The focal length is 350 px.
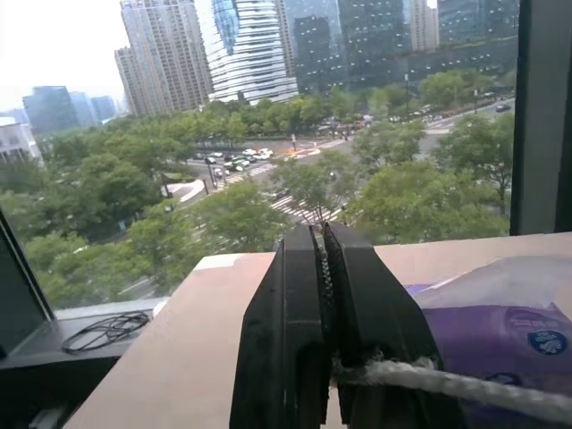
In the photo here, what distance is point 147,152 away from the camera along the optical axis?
3.387 feet

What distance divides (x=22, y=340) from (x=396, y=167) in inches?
44.97

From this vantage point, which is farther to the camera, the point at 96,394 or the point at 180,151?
the point at 180,151

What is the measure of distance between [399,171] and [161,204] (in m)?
0.716

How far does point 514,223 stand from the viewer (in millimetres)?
768

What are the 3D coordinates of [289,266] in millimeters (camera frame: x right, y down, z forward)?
(1, 11, 75)

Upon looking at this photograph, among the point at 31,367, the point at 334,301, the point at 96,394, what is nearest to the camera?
the point at 334,301

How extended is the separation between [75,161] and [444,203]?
1.080 meters

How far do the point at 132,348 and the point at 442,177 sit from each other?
2.849ft

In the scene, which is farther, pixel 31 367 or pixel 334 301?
pixel 31 367

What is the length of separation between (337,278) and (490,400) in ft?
0.123

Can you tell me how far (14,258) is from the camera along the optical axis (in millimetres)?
955

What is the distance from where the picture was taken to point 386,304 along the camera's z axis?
66 mm

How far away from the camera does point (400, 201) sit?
1018 millimetres

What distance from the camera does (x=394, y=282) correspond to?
71 millimetres

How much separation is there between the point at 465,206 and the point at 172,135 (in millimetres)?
853

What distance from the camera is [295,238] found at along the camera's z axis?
0.285 feet

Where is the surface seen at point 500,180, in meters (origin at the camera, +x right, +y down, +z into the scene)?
(0.548, -0.091, 0.897)

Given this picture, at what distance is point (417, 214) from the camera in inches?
39.84

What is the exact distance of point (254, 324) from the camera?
0.214 feet

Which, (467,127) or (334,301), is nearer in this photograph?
(334,301)

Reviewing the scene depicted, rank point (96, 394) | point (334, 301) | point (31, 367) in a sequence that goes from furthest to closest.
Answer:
point (31, 367), point (96, 394), point (334, 301)

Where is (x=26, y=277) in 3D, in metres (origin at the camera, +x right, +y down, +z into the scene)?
(-0.725, 0.171, 0.975)
